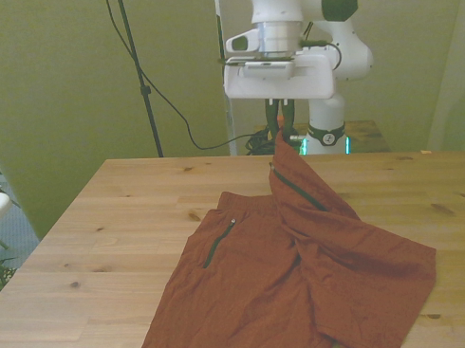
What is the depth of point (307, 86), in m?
0.631
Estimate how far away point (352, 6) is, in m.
0.641
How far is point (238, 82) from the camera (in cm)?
66.3
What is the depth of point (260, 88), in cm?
65.5
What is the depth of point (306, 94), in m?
0.637
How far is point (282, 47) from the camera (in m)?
0.599
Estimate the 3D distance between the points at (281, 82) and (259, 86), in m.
0.041
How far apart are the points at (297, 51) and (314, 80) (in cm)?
5.6
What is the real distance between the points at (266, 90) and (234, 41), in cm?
9.7
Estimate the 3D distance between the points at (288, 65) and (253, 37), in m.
0.074
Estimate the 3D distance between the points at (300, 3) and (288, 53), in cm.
7.9
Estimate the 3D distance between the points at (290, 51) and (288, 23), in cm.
4.8
